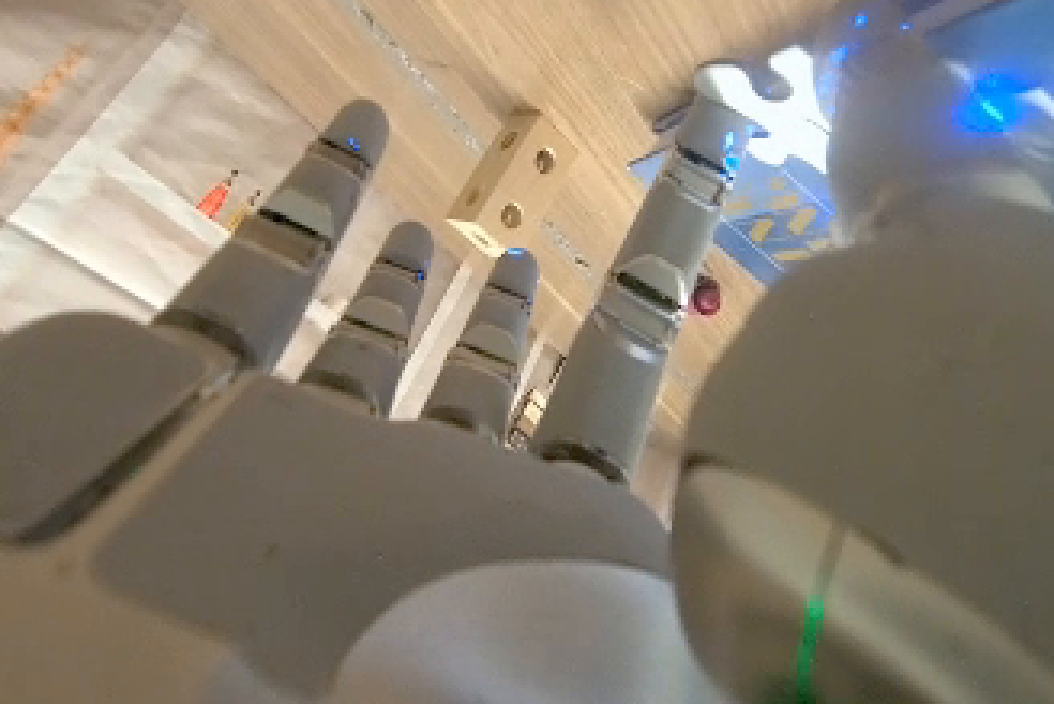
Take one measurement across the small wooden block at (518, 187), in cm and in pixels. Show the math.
Actual span ≈ 6.2 cm
Edge pixels: (479, 249), (555, 130)
Apparent span = √((555 - 479)² + (249 - 130)²) = 141 px
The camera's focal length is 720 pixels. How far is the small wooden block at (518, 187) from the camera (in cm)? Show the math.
Depth = focal length · actual span / apparent span = 720 · 6.2 / 141 = 31.7 cm
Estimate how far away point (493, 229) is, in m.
0.32
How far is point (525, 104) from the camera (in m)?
0.33
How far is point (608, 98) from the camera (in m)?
0.29
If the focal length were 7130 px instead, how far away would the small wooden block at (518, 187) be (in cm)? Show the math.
Depth = focal length · actual span / apparent span = 7130 · 6.2 / 141 = 313.5 cm
